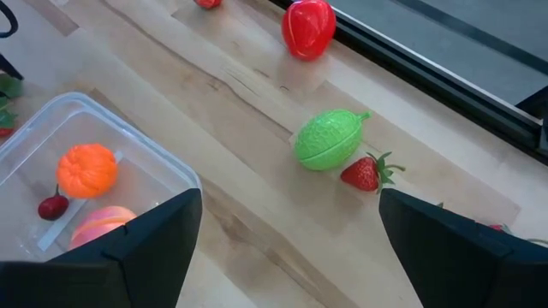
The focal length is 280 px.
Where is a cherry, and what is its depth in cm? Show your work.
Pixel: (54, 208)
Endpoints: (47, 199), (63, 213)
Span in the image = sqrt((63 - 47)**2 + (213 - 199)**2) = 21 px
Real span ~ 2.0 cm
Distance = focal length * real span / span in the image = 280 * 2.0 / 21 = 26.7 cm
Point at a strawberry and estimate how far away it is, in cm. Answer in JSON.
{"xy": [363, 174], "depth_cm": 24.6}
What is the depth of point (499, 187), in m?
0.262
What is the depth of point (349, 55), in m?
0.325
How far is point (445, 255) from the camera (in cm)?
7.4
